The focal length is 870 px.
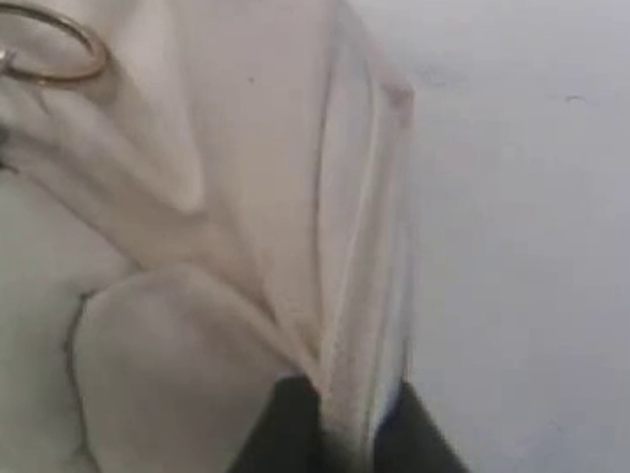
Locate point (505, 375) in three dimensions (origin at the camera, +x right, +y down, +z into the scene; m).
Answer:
(0.067, 0.048, 0.304)

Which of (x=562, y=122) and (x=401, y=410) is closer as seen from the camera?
(x=401, y=410)

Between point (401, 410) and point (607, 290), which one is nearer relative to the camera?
point (401, 410)

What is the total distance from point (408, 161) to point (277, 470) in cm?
23.4

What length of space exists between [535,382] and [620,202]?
0.075 m

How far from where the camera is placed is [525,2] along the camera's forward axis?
0.336 m

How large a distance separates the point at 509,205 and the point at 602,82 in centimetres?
6.3

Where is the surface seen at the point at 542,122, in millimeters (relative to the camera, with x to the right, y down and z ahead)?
(86, -43, 326)

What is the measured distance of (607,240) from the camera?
318mm

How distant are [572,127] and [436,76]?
0.055 meters

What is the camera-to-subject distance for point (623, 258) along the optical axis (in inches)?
12.50

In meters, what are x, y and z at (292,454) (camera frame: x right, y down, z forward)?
(-0.002, 0.024, 0.096)

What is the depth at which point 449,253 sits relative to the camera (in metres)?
0.311

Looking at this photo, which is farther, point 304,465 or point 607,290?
point 607,290

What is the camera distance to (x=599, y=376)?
307 millimetres

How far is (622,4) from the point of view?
13.36 inches

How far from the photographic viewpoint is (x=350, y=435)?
0.101 meters

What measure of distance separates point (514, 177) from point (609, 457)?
0.104m

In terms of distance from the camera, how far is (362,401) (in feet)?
0.356

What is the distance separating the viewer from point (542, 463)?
299 millimetres

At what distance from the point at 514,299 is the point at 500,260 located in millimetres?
15
